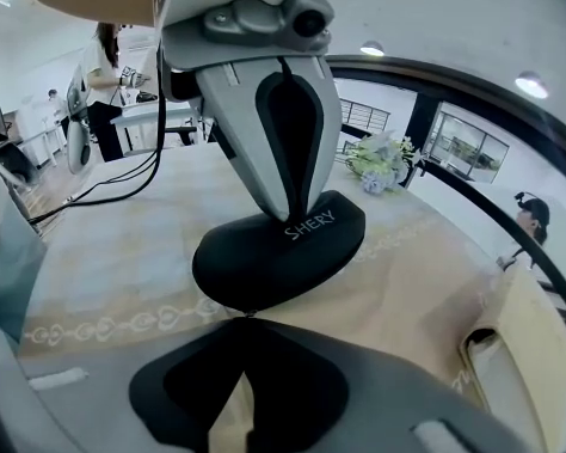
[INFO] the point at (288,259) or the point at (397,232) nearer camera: The point at (288,259).
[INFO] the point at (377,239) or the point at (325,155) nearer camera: The point at (325,155).
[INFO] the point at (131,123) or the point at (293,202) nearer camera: The point at (293,202).
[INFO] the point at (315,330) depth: 11.7 cm.
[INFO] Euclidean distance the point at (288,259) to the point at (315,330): 5.8 cm.
